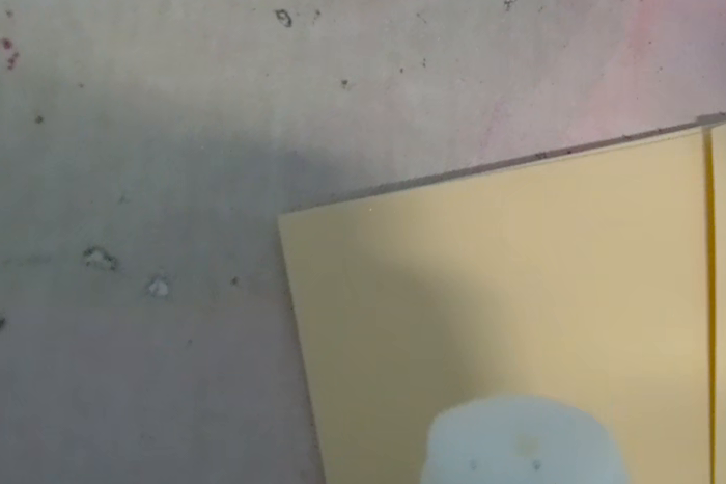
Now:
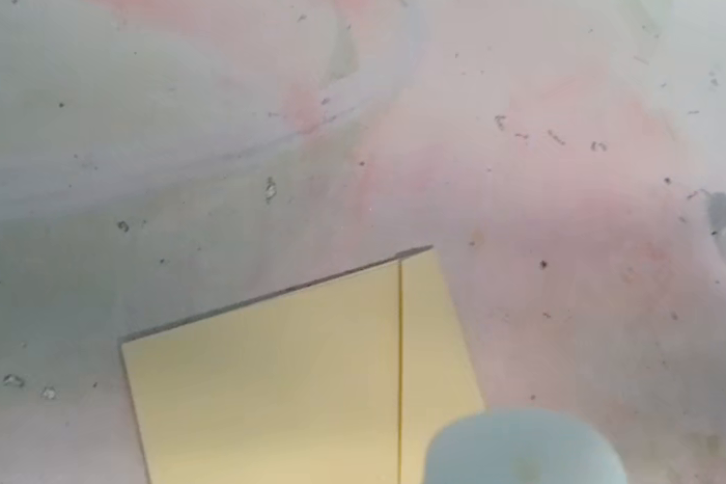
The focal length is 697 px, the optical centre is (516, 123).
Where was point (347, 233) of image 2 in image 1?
[626, 73]
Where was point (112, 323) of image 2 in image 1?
[266, 176]
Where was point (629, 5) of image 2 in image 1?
out of view
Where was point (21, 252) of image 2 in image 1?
[120, 38]
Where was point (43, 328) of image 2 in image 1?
[153, 172]
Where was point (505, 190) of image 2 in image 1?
out of view
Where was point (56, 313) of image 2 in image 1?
[176, 148]
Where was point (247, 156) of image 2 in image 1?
out of view
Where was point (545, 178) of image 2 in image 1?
out of view
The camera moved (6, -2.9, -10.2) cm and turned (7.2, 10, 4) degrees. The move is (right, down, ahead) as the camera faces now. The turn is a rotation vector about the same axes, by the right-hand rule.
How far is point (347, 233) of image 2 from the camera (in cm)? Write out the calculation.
Same point in image 1: (626, 73)
Lens distortion: small, but non-square pixels can throw off triangulation
Depth ≈ 26.3 cm
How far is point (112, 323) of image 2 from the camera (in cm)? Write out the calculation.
Same point in image 1: (266, 176)
Lens distortion: small, but non-square pixels can throw off triangulation
Depth ≈ 21.3 cm
